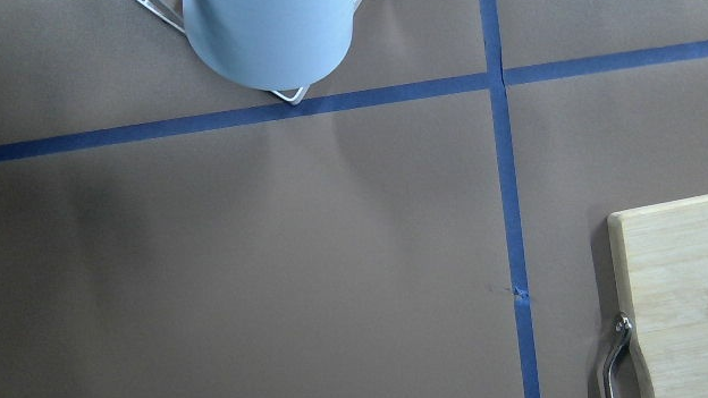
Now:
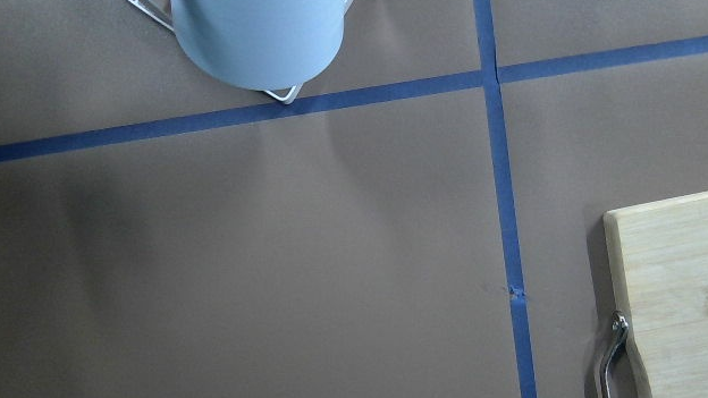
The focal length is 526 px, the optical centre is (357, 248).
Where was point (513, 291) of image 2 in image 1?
[517, 292]
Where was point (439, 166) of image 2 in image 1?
[445, 167]
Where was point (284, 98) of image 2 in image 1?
[291, 98]
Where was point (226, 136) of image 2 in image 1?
[233, 136]
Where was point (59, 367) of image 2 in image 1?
[65, 365]
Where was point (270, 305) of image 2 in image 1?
[276, 304]
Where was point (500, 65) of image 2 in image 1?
[506, 67]
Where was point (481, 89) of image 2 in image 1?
[487, 91]
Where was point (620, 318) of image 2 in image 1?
[623, 319]
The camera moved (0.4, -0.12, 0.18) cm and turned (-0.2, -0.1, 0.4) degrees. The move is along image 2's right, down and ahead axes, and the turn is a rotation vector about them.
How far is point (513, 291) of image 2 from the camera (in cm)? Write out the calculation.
Match in image 1: (517, 292)
Lens distortion: small
Corrected for the turn = (517, 292) rotated by (0.2, 0.1, -0.4) degrees = (518, 289)
Shift in x = 518 - 513 = 5 px, too small to triangulate
Depth: about 32.8 cm
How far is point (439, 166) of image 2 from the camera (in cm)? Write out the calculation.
Match in image 1: (445, 167)
Lens distortion: small
Corrected for the turn = (445, 167) rotated by (0.2, 0.1, -0.4) degrees = (445, 164)
Shift in x = 445 - 439 = 6 px, too small to triangulate
Depth: about 32.1 cm
